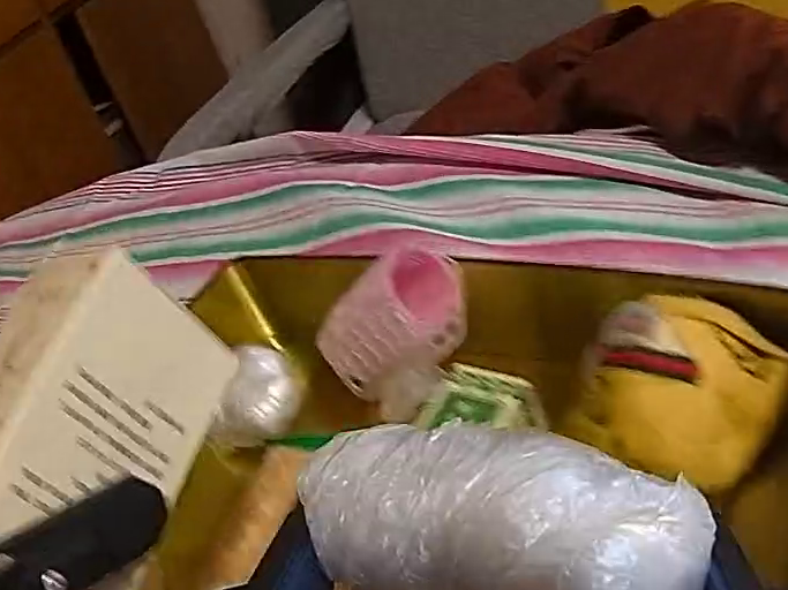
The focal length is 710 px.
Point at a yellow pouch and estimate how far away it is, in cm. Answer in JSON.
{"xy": [692, 384], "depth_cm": 20.9}
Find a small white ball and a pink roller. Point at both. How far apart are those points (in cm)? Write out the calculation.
Small white ball: at (265, 395), depth ≈ 27.6 cm
Pink roller: at (398, 320), depth ≈ 25.8 cm
Gap in the image plane ≈ 6.5 cm
Depth gap = 27.6 - 25.8 = 1.8 cm
Total distance = √(gap in the image plane² + depth gap²) = √(6.5² + 1.8²) = 6.7 cm
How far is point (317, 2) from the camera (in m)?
1.027
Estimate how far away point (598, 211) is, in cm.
37.2
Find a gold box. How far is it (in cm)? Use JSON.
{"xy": [242, 303], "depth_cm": 33.6}
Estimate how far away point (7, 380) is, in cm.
14.3
